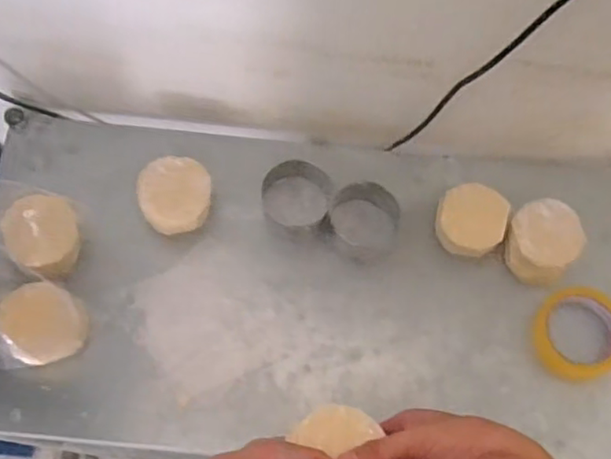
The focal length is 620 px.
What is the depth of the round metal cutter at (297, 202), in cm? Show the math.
Edge pixels: (295, 160), (295, 236)
Real size across the view ≈ 9.1 cm
Size in the image = 236 − 160 = 76 px
Distance = focal length × real size ÷ size in the image = 620 × 9.1 ÷ 76 = 74.2 cm
